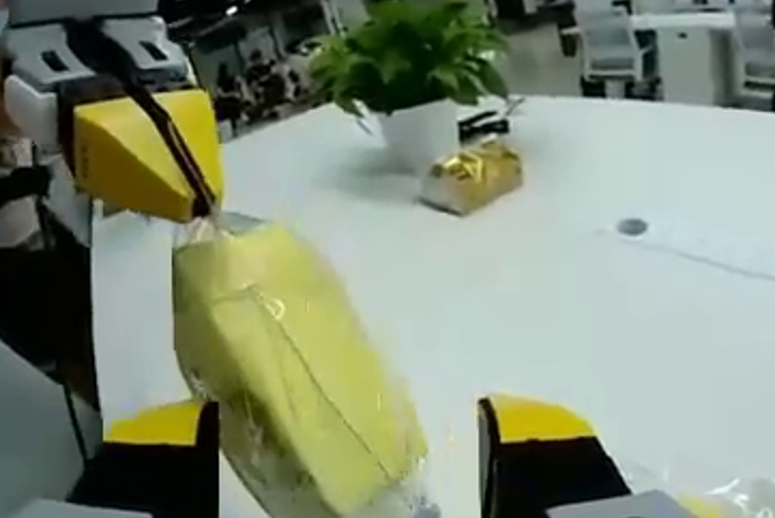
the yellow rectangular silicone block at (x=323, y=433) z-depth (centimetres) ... 9.6
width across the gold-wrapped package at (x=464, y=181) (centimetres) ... 8.3
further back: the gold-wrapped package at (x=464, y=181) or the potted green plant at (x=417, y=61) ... potted green plant
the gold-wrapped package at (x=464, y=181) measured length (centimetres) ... 15.8
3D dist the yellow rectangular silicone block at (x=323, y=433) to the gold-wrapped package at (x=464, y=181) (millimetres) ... 556
